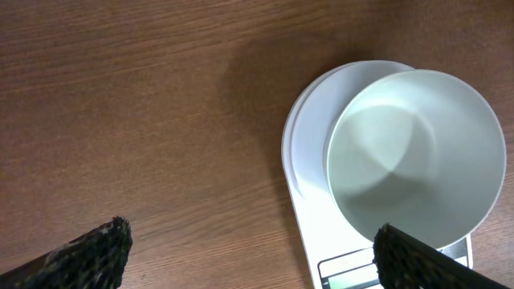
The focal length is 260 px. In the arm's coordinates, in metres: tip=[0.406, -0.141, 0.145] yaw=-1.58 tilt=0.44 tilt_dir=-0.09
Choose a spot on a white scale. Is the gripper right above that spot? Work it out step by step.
White scale: pixel (338, 249)
Spot straight below the gripper: (250, 177)
Gap right in the image ~ 0.080 m
Gap up in the image ~ -0.061 m
Image right, in the arm's axes = (cos(yaw), sin(yaw)) = (cos(-1.58), sin(-1.58)) = (-0.009, -1.000)
Image up, in the arm's axes = (-sin(yaw), cos(yaw)) = (1.000, -0.009)
Move = gap right * image right + gap up * image up = 0.080 * (-0.009, -1.000) + (-0.061) * (1.000, -0.009) = (-0.062, -0.079) m
New position = tip + move = (0.406, -0.141) + (-0.062, -0.079) = (0.344, -0.220) m
Distance to move = sqrt((-0.062)**2 + (-0.079)**2) = 0.100 m
Lined up (within 0.02 m)? 0.100 >= 0.02, so no
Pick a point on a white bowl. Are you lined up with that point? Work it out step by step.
White bowl: pixel (416, 152)
Spot straight below the gripper: (250, 177)
Gap right in the image ~ 0.135 m
Gap up in the image ~ 0.026 m
Image right, in the arm's axes = (cos(yaw), sin(yaw)) = (cos(-1.58), sin(-1.58)) = (-0.009, -1.000)
Image up, in the arm's axes = (-sin(yaw), cos(yaw)) = (1.000, -0.009)
Move = gap right * image right + gap up * image up = 0.135 * (-0.009, -1.000) + 0.026 * (1.000, -0.009) = (0.025, -0.135) m
New position = tip + move = (0.406, -0.141) + (0.025, -0.135) = (0.431, -0.276) m
Distance to move = sqrt(0.025**2 + (-0.135)**2) = 0.137 m
Lined up (within 0.02 m)? 0.137 >= 0.02, so no
